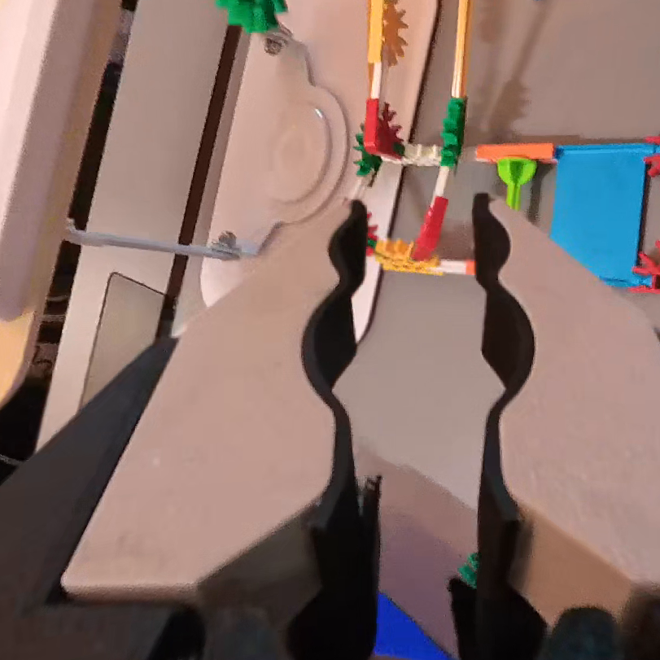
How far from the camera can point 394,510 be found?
34.1 centimetres

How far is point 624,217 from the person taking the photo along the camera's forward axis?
25.3 centimetres

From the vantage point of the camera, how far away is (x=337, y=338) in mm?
106

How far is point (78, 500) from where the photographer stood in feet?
0.253

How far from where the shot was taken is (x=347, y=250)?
0.119 metres

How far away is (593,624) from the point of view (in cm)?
5.9

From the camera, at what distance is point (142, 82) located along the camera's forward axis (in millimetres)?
576

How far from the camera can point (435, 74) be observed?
0.337 meters

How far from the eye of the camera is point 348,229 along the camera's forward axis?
0.395 feet
